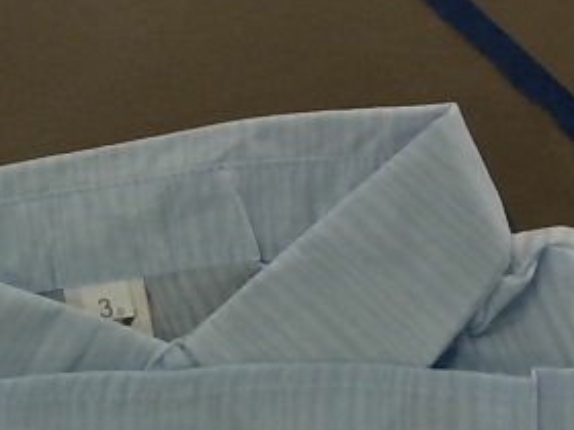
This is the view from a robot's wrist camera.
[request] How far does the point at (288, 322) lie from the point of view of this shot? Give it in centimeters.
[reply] 28.6 centimeters
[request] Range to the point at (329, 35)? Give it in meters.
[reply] 0.283 meters
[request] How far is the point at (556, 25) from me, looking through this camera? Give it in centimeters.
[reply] 27.8 centimeters
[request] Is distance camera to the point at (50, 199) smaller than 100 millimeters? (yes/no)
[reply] no
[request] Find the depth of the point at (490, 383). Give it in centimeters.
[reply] 27.9 centimeters
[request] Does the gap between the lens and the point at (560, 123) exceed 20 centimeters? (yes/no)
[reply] yes
